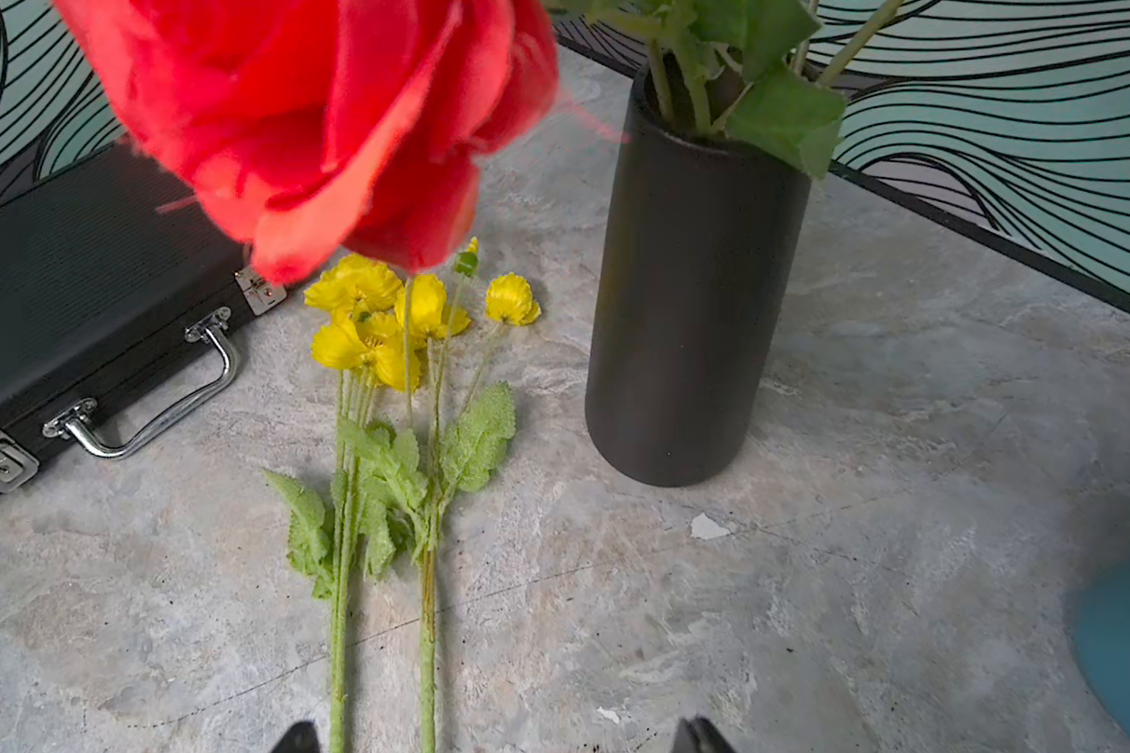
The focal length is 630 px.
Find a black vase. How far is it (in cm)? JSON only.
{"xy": [708, 204], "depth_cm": 23.9}
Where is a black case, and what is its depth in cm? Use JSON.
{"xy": [49, 305], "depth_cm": 42.5}
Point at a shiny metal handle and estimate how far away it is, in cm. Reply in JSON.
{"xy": [68, 425], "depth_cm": 41.4}
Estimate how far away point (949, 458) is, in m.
0.380
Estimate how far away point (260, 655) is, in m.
0.350
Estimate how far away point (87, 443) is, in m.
0.419
